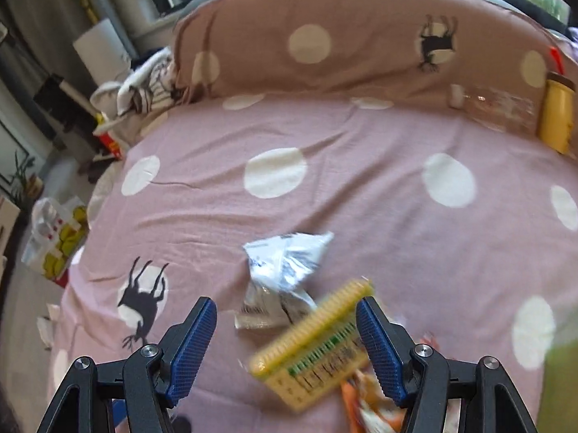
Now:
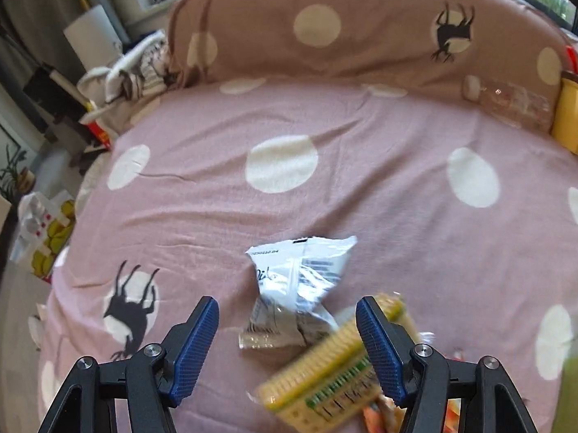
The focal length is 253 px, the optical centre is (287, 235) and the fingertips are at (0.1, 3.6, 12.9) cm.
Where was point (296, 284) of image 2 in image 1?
[281, 270]
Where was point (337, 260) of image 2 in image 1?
[315, 250]
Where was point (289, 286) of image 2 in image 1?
[274, 272]
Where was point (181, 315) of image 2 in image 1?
[186, 304]
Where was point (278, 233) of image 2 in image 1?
[270, 231]
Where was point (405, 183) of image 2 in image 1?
[383, 187]
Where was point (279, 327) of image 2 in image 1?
[267, 307]
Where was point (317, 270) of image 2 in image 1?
[298, 259]
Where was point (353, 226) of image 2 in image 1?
[334, 225]
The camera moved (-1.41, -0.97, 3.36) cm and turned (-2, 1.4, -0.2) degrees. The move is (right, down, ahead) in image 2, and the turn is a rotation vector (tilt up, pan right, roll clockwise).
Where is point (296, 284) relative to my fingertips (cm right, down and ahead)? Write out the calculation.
Same point in image 1: (281, 270)
Lens distortion: small
With the camera's turn undone = (281, 270) rotated by (2, -1.4, 0.2) degrees = (275, 261)
Shift in y = 261 - 284 = -23 px
Pixels from centre = 261 - 235 = 26 px
Depth = (focal length * move down - pixels from centre * move ahead) / shift = (253 * (-0.97) - 26 * 3.36) / (-23) = (-245.41 - 87.36) / (-23) = -332.77 / (-23) = 14.5 cm
Right of the camera = (x - centre x) * depth / focal length = (296 - 287) * 14.5 / 253 = 0.5 cm
Down from the camera = (y - centre y) * depth / focal length = (284 - 235) * 14.5 / 253 = 2.8 cm
From the fingertips = (right, down, depth) - fingertips = (0.5, 2.8, 14.5) - (0.1, 3.6, 12.9) = (0.4, -0.8, 1.6) cm
Between the fingers? no
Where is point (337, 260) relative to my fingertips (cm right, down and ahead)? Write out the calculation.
Same point in image 1: (315, 250)
Lens distortion: small
With the camera's turn undone = (315, 250) rotated by (2, -1.4, 0.2) degrees = (309, 241)
Shift in x = 309 - 337 = -28 px
Pixels from centre = 309 - 287 = 22 px
Depth = (focal length * move right - pixels from centre * move ahead) / shift = (253 * (-1.41) - 22 * 3.36) / (-28) = (-356.73 - 73.92) / (-28) = -430.65 / (-28) = 15.4 cm
Right of the camera = (x - centre x) * depth / focal length = (337 - 287) * 15.4 / 253 = 3.0 cm
Down from the camera = (y - centre y) * depth / focal length = (260 - 235) * 15.4 / 253 = 1.5 cm
From the fingertips = (right, down, depth) - fingertips = (3.0, 1.5, 15.4) - (0.1, 3.6, 12.9) = (2.9, -2.1, 2.5) cm
Between the fingers? no
